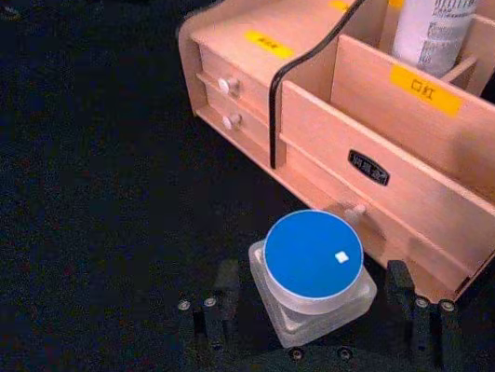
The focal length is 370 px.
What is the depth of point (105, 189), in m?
0.290
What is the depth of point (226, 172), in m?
0.307
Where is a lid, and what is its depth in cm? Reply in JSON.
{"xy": [313, 249], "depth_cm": 19.6}
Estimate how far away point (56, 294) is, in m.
0.231
